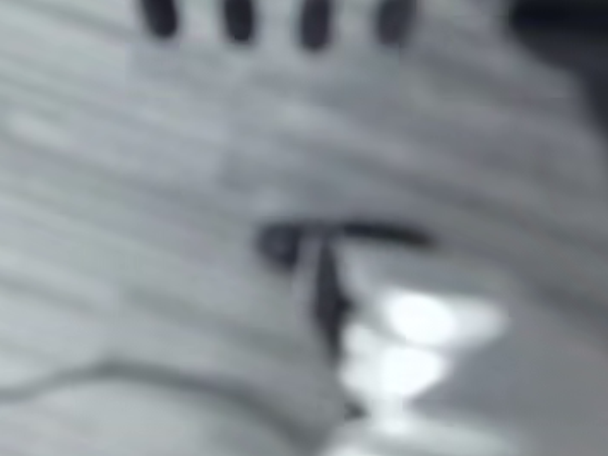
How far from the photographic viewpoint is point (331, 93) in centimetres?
53.0

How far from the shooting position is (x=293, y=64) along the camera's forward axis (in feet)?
1.731

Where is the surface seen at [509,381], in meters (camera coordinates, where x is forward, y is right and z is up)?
(0.189, 0.072, -0.053)

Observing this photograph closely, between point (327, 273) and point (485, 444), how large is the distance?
0.130m

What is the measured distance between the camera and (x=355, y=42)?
1.752ft

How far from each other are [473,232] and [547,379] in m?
0.370

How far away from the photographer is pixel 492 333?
0.205 meters

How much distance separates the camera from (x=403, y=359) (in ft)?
0.709

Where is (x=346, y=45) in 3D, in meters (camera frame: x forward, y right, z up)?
(0.533, 0.043, 0.184)

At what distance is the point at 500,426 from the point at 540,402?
0.055 ft

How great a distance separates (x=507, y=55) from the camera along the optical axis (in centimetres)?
54.8

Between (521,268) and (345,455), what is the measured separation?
42.0 cm

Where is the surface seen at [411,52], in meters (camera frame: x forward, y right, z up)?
(0.540, 0.109, 0.179)

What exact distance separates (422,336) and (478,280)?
3.4 cm

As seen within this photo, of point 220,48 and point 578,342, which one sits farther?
point 220,48

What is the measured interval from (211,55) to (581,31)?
46.7 cm

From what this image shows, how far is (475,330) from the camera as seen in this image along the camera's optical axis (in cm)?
20.8

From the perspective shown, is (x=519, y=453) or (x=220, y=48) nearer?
(x=519, y=453)

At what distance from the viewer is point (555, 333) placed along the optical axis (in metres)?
0.204

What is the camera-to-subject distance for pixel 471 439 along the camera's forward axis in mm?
177

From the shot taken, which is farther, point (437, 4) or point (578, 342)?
point (437, 4)
